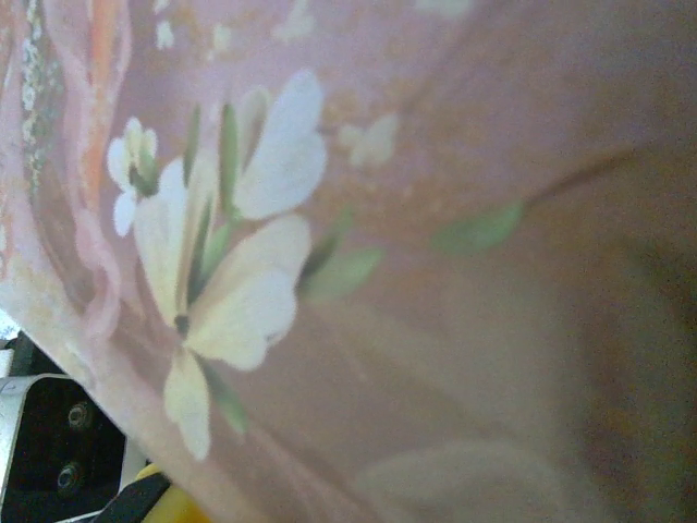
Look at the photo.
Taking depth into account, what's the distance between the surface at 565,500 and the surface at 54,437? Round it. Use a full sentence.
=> The estimated distance from the surface at 54,437 to the surface at 565,500 is 13 centimetres.
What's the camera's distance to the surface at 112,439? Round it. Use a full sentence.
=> In camera coordinates, the surface at 112,439 has a depth of 13 centimetres.
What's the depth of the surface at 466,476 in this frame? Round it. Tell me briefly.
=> The camera depth at the surface at 466,476 is 5 centimetres.
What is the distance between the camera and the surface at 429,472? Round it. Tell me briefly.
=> The surface at 429,472 is at a depth of 6 centimetres.
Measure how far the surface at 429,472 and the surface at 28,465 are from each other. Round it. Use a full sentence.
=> The distance separating the surface at 429,472 and the surface at 28,465 is roughly 12 centimetres.
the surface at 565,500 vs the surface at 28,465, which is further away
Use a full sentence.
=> Of the surface at 565,500 and the surface at 28,465, the one with the larger depth is the surface at 28,465.
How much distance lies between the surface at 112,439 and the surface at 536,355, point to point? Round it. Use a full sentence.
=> The surface at 112,439 and the surface at 536,355 sit about 13 centimetres from each other.
